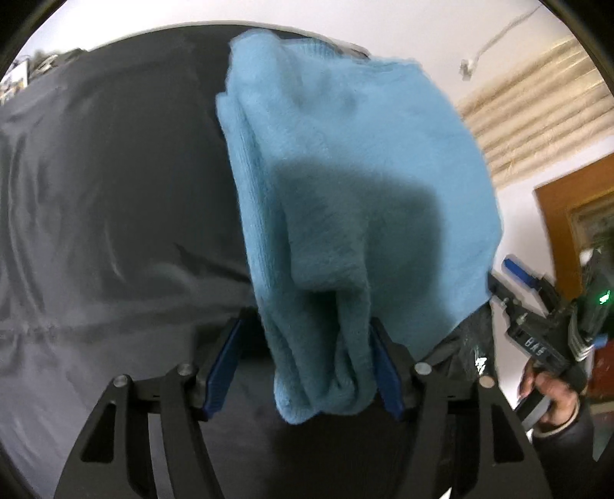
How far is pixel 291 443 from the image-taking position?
146mm

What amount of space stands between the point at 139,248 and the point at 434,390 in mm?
171

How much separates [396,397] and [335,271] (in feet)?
0.188

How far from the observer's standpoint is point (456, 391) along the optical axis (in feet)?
0.213

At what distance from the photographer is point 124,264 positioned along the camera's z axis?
0.122 meters

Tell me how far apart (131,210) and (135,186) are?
18 mm

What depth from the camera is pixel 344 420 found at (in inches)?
6.45

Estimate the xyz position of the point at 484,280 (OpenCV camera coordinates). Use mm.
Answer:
(161, 16, 166)

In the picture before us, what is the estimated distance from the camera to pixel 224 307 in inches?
5.69

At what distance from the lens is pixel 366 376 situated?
0.107 meters

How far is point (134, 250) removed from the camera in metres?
0.123

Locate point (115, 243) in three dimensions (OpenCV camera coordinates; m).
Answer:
(-0.125, -0.012, 0.119)

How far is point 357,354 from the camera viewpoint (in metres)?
0.105

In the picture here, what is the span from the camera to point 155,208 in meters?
0.131

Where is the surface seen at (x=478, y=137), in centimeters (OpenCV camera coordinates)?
(70.3, -50.4, 65.5)
